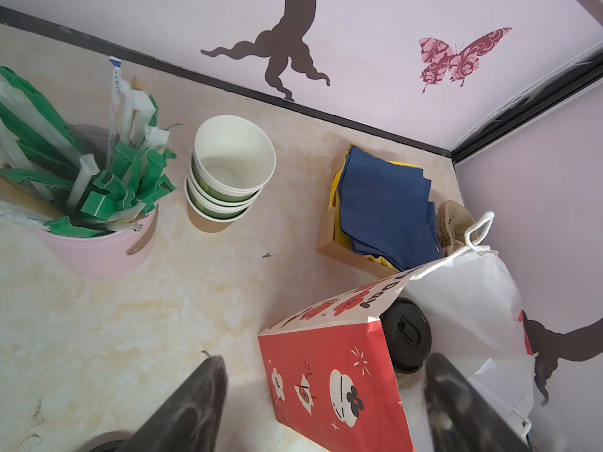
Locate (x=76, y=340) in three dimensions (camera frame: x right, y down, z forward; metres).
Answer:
(-0.251, 0.119, 0.348)

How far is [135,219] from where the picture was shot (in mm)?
215

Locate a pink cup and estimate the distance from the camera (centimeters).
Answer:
(100, 247), 26.2 centimeters

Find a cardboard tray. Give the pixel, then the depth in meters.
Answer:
(351, 255), 0.492 meters

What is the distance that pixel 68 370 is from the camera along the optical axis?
1.108 feet

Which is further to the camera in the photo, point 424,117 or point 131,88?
point 424,117

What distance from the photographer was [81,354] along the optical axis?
345 mm

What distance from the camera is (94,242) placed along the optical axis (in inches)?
9.80

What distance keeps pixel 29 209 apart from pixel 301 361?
253mm

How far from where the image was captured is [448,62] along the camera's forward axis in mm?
571

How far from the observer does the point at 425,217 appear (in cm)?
58.0

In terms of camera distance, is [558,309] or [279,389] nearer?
[279,389]

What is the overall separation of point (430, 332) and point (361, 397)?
7.74 inches

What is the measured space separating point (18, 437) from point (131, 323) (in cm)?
12.3

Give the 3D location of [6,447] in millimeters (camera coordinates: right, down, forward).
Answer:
(-280, 197, 305)

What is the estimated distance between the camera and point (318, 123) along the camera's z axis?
610 mm

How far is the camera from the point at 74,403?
13.08 inches

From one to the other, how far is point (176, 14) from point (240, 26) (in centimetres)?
9.8

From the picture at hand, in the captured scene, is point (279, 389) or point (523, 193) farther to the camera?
point (523, 193)
